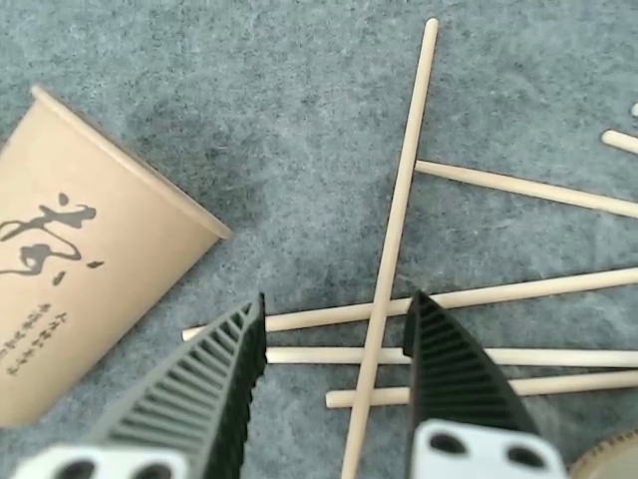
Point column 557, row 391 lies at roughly seventeen centimetres from the camera.
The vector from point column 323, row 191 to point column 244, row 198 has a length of three centimetres.
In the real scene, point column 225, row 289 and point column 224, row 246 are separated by two centimetres, point to point.
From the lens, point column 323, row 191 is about nineteen centimetres away.
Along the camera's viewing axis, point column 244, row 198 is nineteen centimetres out.
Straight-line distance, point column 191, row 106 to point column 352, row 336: twelve centimetres.
